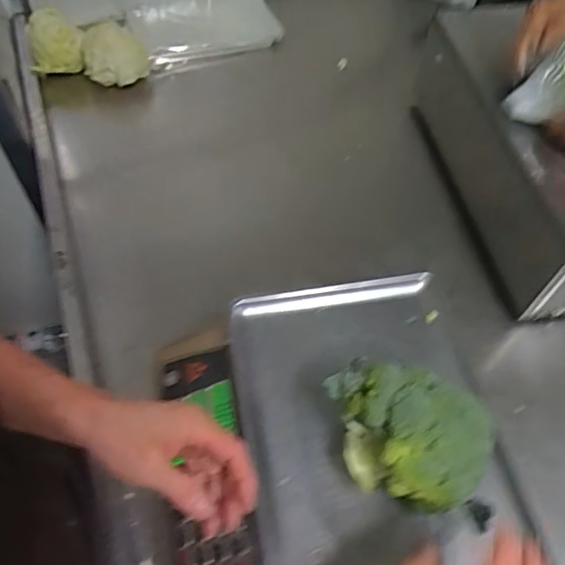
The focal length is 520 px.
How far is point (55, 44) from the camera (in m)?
0.999
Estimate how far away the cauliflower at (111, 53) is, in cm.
99.7
